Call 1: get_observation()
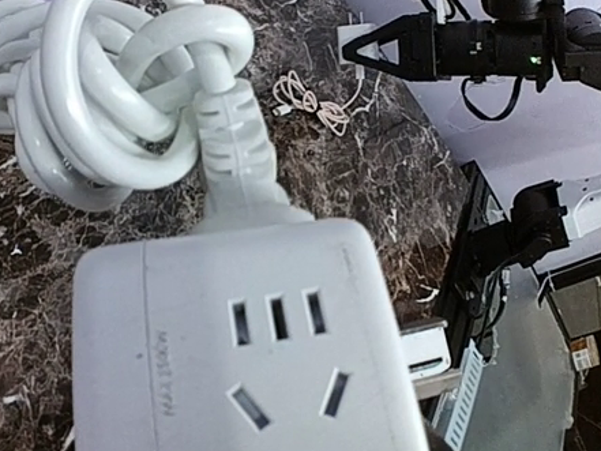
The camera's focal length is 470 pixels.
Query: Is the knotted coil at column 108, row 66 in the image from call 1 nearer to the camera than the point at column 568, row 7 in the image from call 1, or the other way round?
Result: the knotted coil at column 108, row 66 in the image from call 1
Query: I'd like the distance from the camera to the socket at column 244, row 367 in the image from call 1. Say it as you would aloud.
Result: seven centimetres
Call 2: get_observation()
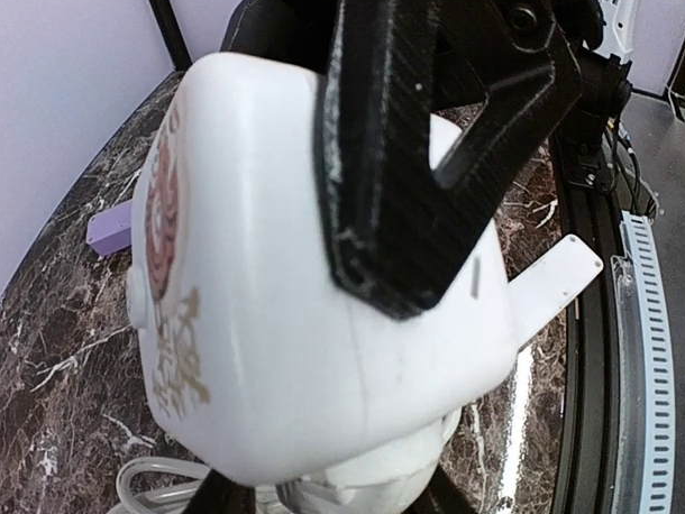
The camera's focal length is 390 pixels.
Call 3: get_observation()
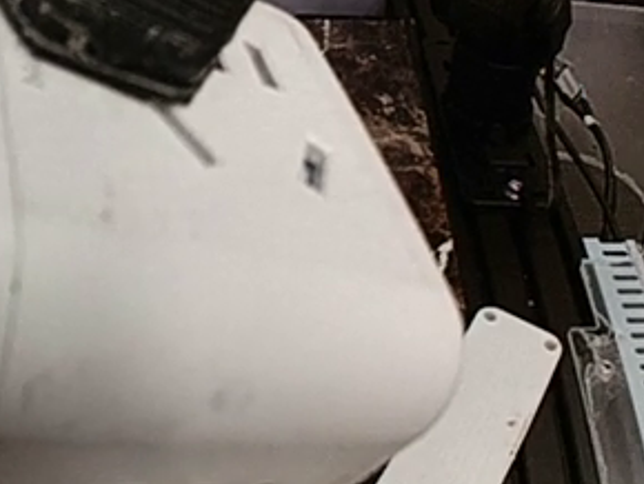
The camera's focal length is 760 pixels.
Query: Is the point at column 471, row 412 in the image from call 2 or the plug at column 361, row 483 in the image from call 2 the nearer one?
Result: the plug at column 361, row 483 in the image from call 2
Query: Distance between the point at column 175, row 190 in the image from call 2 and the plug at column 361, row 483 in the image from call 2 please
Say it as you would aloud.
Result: five centimetres
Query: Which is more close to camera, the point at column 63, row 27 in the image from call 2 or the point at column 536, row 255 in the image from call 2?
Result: the point at column 536, row 255 in the image from call 2
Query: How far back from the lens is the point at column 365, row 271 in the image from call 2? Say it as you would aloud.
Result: four centimetres
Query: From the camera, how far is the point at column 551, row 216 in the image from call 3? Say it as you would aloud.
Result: forty-nine centimetres
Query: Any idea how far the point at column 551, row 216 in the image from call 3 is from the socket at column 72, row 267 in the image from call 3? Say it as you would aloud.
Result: forty-eight centimetres
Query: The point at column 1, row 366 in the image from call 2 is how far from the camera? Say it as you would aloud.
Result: thirty-four centimetres
